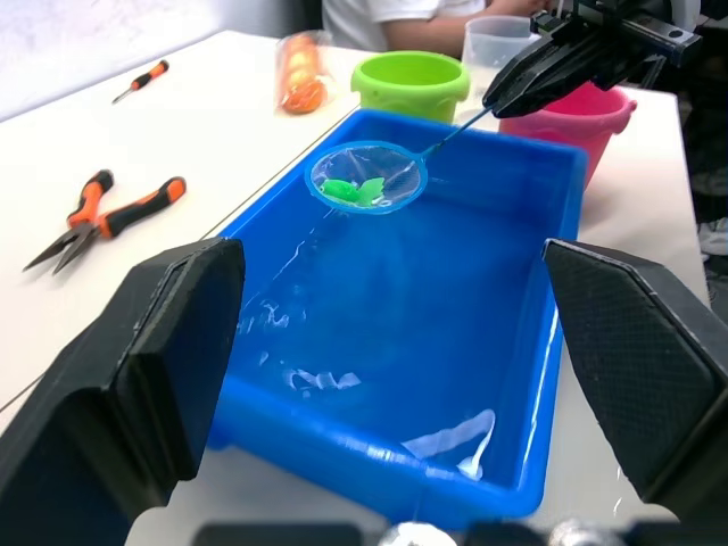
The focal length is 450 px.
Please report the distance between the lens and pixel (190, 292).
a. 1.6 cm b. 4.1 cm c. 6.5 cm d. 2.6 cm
c
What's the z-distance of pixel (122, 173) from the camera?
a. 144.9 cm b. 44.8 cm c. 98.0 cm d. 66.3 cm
b
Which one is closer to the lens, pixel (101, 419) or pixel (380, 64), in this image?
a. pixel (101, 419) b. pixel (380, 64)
a
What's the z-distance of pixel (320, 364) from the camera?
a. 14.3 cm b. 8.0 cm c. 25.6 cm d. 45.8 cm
c
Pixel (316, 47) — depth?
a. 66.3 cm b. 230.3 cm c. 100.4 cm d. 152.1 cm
a
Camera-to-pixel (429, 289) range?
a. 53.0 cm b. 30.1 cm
b
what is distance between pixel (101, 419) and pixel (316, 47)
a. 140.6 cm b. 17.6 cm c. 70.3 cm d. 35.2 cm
c
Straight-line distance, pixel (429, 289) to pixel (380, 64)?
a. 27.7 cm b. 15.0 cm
a
